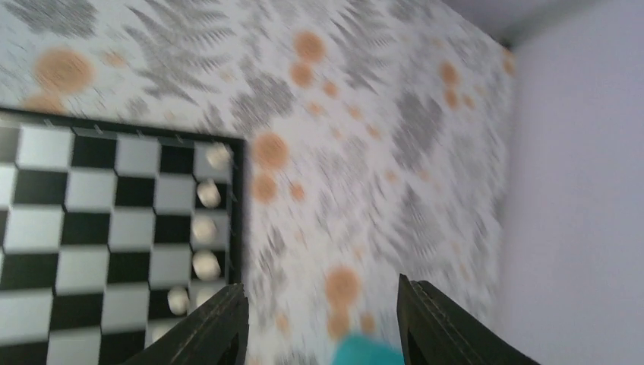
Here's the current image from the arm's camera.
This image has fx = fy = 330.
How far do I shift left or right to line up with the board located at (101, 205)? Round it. The lateral move that lines the hand up with the board located at (101, 205) is 19 cm left.
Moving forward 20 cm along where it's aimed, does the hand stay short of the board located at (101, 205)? no
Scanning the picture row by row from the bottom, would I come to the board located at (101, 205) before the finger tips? No.
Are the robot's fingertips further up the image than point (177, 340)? Yes.
